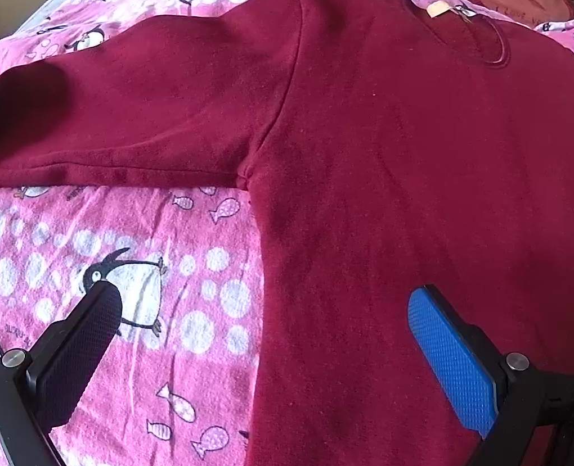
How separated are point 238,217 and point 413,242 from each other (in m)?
0.107

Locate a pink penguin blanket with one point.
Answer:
[111, 276]

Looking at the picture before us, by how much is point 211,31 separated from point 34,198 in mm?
174

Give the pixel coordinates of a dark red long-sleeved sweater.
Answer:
(381,175)

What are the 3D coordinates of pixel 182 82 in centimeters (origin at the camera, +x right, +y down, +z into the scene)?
(-7.0, -10.0, 20.9)

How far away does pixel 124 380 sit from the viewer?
6.34 inches

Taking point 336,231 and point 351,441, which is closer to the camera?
point 351,441

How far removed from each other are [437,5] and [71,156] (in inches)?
13.54

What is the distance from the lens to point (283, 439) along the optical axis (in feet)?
0.482

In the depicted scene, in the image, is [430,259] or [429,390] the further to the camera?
[430,259]

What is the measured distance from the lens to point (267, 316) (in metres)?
0.179

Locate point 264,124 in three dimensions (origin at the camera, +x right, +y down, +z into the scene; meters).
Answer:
(-0.014, -0.068, 0.209)

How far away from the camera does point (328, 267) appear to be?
0.188m

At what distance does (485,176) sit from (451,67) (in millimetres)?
91

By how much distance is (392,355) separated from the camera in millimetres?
171

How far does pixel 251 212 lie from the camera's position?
8.54 inches

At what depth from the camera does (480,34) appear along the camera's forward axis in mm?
246

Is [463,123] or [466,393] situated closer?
[466,393]

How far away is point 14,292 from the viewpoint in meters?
0.165
